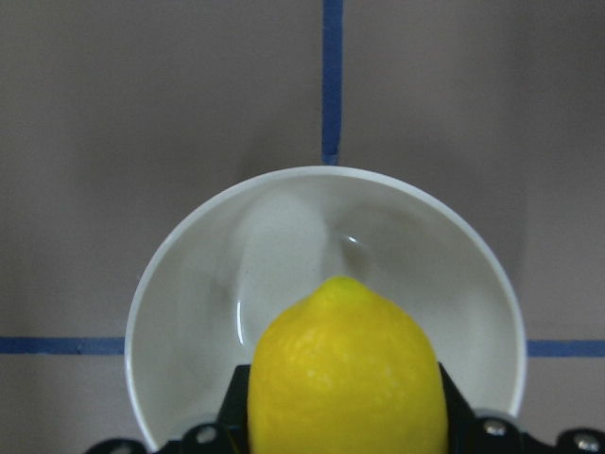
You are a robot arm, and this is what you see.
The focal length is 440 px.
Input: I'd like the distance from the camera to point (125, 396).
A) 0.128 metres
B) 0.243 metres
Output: B
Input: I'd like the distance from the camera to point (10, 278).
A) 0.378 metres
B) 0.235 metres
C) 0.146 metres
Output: B
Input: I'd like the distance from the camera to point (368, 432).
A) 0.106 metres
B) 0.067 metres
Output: A
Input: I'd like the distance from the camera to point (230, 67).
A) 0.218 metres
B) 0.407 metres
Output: A
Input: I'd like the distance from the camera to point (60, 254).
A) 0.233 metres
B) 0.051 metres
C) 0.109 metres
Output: A
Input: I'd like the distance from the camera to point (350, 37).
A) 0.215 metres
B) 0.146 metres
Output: A
